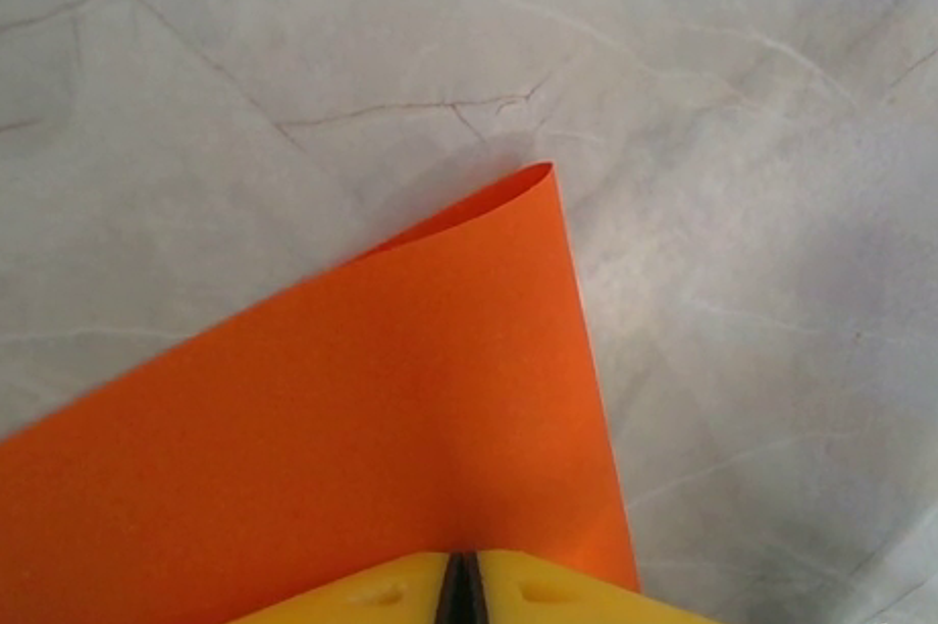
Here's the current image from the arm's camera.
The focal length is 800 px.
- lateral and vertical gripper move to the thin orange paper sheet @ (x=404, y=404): left: 0.6 centimetres, then up: 2.6 centimetres
